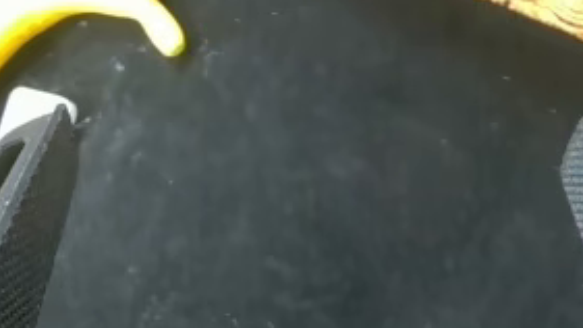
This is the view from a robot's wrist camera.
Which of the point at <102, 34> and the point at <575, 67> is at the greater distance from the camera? The point at <102, 34>.
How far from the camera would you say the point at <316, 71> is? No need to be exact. 31 cm.
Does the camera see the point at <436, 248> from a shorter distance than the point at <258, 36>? Yes.
